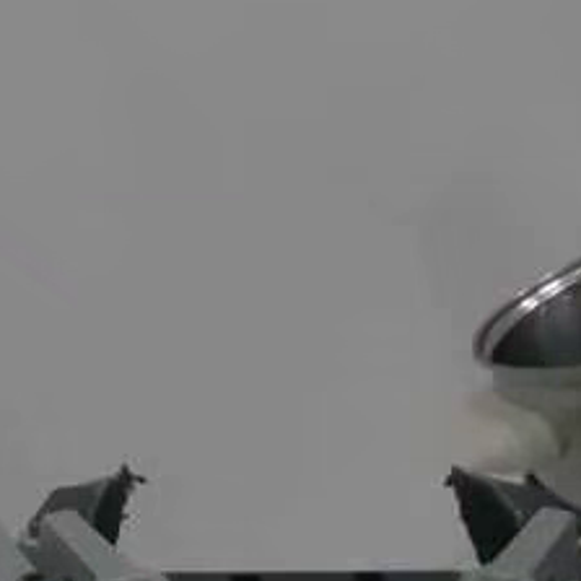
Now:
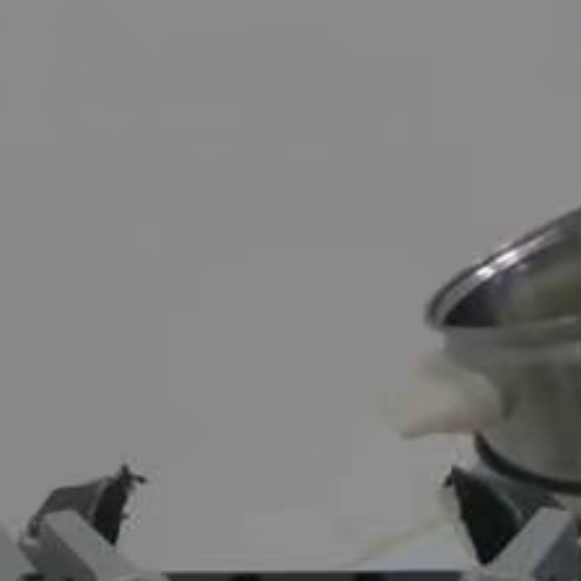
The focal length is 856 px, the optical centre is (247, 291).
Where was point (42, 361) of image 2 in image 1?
[79, 393]
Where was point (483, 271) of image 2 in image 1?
[528, 302]
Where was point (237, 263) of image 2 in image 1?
[272, 292]
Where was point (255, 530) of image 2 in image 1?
[293, 559]
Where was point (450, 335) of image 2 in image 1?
[498, 373]
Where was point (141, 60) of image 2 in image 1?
[174, 92]
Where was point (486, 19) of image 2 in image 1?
[517, 44]
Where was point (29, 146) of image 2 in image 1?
[64, 179]
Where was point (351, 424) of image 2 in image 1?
[388, 451]
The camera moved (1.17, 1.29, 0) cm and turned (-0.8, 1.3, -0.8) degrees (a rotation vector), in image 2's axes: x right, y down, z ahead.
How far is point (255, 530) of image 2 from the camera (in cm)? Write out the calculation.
Match in image 1: (293, 559)
Lens distortion: small
With the camera's turn undone = (293, 559) rotated by (0.8, -1.3, 0.8) degrees = (270, 546)
Disparity in y = 546 - 530 = 16 px
Pixels from centre = 546 - 291 = 255 px
Depth = (focal length * move down - pixels from centre * move ahead) / disparity = (856 * 1.29 - 255 * 0) / 16 = (1104.24 - 0) / 16 = 1104.24 / 16 = 69.0 cm
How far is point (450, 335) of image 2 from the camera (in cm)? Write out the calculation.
Match in image 1: (498, 373)
Lens distortion: small
With the camera's turn undone = (498, 373) rotated by (0.8, -1.3, 0.8) degrees = (476, 364)
Disparity in y = 364 - 335 = 29 px
Pixels from centre = 364 - 291 = 73 px
Depth = (focal length * move down - pixels from centre * move ahead) / disparity = (856 * 1.29 - 73 * 0) / 29 = (1104.24 - 0) / 29 = 1104.24 / 29 = 38.1 cm
